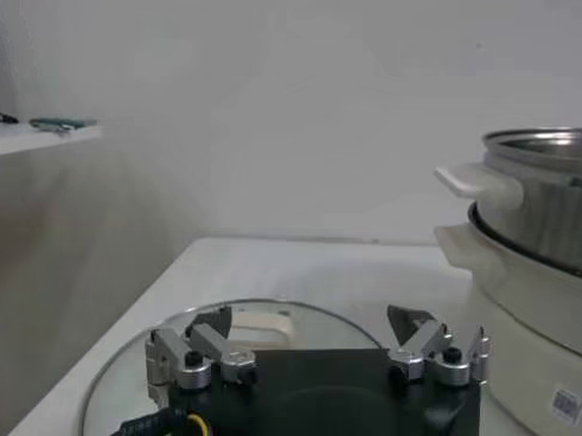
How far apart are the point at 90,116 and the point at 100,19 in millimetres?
162

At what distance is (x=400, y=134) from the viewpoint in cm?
63.8

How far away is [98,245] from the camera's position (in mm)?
776

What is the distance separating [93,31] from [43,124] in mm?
233

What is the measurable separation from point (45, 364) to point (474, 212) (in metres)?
0.976

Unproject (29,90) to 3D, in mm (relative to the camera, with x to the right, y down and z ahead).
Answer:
(-469, -228, 692)

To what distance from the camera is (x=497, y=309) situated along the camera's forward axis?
0.320m

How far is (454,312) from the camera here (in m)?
0.481

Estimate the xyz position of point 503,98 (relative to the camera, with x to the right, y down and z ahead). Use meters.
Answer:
(0.329, -0.184, 0.601)

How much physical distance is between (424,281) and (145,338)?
1.242 ft

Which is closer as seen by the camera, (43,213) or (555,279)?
(555,279)

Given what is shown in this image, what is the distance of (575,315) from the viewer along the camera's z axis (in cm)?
25.3

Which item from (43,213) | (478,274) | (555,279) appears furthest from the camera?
(43,213)

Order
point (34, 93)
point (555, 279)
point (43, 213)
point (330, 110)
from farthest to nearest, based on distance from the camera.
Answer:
point (43, 213), point (34, 93), point (330, 110), point (555, 279)

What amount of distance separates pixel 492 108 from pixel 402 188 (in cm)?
18.4

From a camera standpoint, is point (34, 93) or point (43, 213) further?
point (43, 213)

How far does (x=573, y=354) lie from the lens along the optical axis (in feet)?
0.855

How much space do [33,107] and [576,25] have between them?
89.2cm

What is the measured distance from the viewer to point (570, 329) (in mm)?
257

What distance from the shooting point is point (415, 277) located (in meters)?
0.569

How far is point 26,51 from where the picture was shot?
0.671m

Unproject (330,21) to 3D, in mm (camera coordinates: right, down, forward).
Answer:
(60, -301, 599)

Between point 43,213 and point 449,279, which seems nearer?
point 449,279
